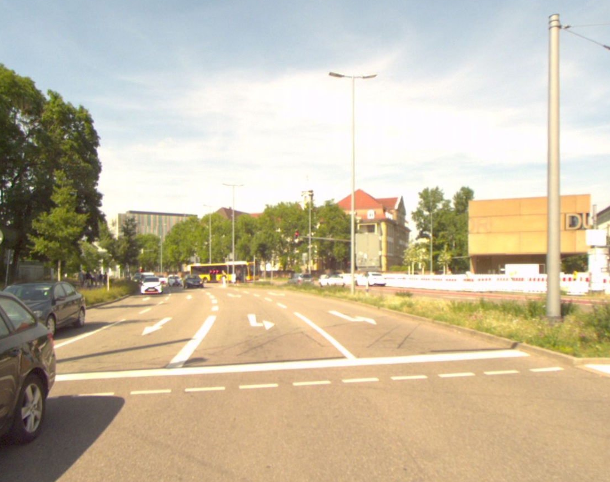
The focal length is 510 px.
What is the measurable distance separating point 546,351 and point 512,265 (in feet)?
128

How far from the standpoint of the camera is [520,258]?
157ft

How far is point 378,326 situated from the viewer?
14.2 m

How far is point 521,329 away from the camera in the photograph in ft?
40.0

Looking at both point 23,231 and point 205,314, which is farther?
point 23,231

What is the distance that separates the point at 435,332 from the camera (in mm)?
12727

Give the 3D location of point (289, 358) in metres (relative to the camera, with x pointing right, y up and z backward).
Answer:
(-0.31, -2.22, -9.34)

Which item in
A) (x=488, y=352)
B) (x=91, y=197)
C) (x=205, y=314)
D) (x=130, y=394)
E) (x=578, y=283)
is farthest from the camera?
(x=91, y=197)

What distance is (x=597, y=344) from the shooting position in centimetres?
1004

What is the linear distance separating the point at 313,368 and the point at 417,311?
956cm

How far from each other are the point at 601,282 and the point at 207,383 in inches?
989

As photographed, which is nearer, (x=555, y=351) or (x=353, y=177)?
(x=555, y=351)

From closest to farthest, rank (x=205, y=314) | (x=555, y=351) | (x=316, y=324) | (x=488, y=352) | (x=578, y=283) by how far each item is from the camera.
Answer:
(x=555, y=351), (x=488, y=352), (x=316, y=324), (x=205, y=314), (x=578, y=283)

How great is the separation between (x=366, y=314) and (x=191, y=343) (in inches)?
308

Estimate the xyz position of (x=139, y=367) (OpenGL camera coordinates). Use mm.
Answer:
(-2981, -2276, -8681)

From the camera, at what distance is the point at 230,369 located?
836cm

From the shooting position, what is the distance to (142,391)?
22.3 feet

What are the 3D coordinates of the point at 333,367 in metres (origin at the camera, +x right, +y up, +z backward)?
(0.44, -2.14, -8.48)

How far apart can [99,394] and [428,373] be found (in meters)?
4.93

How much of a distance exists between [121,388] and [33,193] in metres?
38.2

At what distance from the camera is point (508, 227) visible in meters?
45.0

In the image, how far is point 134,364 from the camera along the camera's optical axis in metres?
8.96
